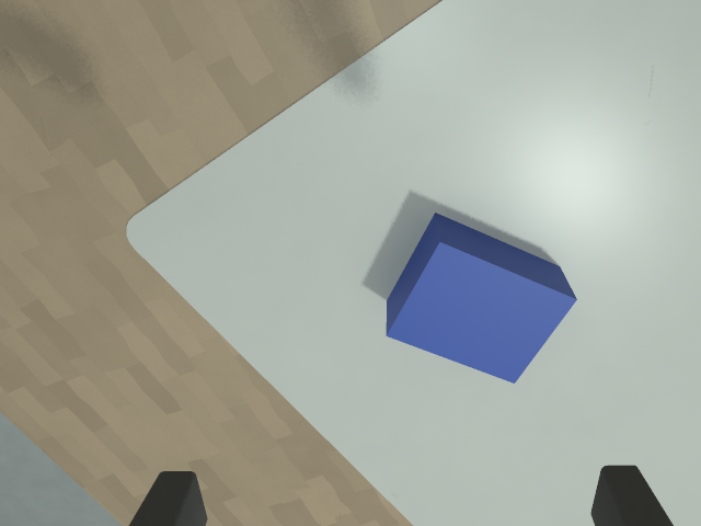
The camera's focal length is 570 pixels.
the block at (477,300) L/R of the jaws: right
forward reach from the jaw tips to the block at (477,300): 11 centimeters
TCP delta to the spot at (349,129): left 2 centimeters / up 4 centimeters / forward 13 centimeters
claw tip to the spot at (330,92) distance: 15 centimeters
